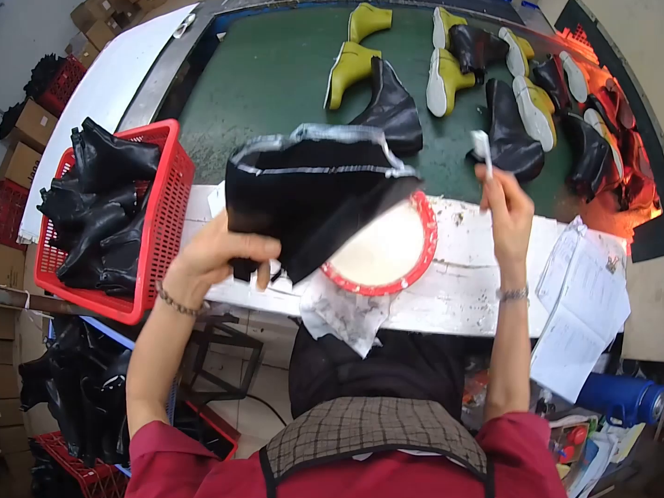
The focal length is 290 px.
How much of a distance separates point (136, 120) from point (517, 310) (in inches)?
39.87

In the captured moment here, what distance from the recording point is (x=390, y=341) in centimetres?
51.7

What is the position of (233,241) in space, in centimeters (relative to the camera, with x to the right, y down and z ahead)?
(-9.1, -0.7, 25.6)

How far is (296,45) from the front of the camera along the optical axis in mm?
692

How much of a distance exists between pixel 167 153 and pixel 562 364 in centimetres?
84.6

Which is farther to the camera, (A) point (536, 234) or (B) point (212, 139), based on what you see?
(B) point (212, 139)

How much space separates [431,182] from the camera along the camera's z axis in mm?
543

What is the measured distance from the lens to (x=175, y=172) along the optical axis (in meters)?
0.47

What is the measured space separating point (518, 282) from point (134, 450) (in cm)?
51.3

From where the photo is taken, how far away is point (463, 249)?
0.48 meters

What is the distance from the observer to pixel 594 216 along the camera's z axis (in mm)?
475

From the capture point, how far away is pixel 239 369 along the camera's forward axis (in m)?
1.20

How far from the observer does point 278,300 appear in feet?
1.64

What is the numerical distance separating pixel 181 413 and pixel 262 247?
3.830 feet

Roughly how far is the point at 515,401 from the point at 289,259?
377 millimetres

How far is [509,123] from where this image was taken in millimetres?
504

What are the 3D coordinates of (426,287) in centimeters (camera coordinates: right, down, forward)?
(16.2, 6.7, 47.4)

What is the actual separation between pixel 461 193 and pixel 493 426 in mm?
427

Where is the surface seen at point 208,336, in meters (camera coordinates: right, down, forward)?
(-0.582, 0.414, 1.221)
